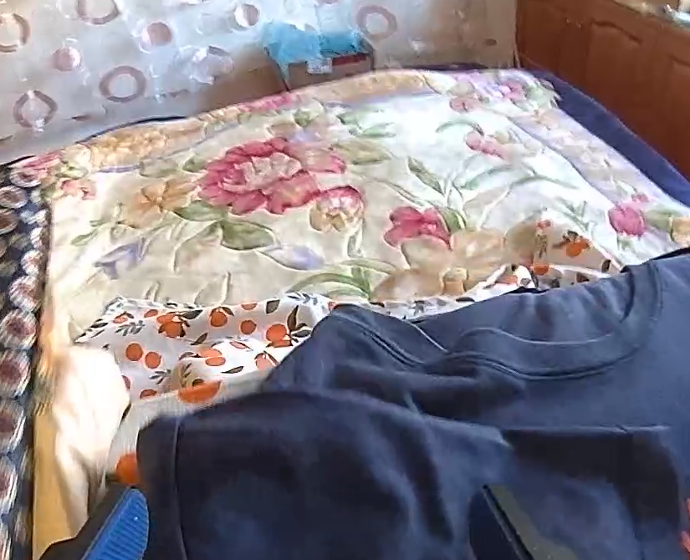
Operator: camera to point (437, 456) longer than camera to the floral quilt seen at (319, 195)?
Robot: No.
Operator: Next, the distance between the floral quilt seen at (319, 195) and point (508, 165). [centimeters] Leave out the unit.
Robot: 34.7
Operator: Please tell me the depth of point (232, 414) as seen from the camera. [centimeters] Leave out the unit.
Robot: 16.0
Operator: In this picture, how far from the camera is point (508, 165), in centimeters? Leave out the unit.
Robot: 88.4
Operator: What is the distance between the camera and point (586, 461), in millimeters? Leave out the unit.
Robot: 181
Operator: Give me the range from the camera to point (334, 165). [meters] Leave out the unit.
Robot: 0.887
